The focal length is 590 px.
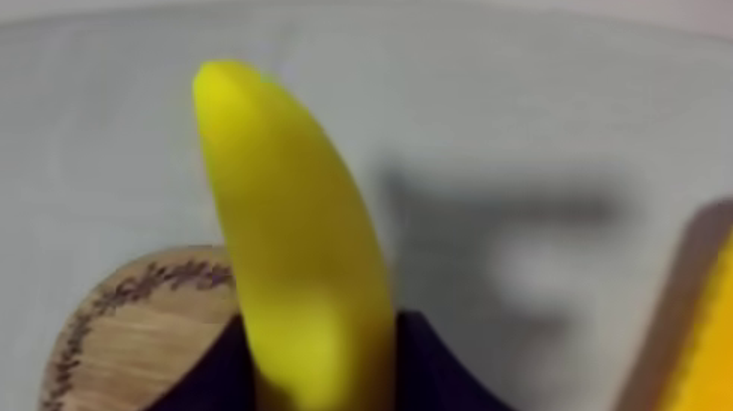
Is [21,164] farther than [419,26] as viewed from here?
Yes

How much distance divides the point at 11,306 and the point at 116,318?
0.452ft

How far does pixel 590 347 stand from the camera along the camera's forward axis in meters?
0.365

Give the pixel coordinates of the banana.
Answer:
[301, 285]

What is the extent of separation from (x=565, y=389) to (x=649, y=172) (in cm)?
16.3

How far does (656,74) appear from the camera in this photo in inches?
15.62

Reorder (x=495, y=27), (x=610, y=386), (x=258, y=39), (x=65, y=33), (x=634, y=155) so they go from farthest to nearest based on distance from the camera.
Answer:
1. (x=65, y=33)
2. (x=258, y=39)
3. (x=495, y=27)
4. (x=634, y=155)
5. (x=610, y=386)

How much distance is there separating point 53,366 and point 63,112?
241 millimetres

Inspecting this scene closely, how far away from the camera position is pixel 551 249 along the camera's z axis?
38.6cm

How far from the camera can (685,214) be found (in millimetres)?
371

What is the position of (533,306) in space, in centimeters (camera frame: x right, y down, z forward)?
(11.3, 6.7, 38.0)

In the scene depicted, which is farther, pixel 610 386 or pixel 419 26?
pixel 419 26

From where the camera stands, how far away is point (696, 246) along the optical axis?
36.4cm

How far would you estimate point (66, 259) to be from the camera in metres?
0.468

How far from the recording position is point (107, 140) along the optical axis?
485mm

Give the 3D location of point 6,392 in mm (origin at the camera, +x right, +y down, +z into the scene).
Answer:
(-337, 173, 453)

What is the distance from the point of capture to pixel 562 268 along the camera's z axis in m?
0.382

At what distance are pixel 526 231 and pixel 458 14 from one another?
17.8 cm
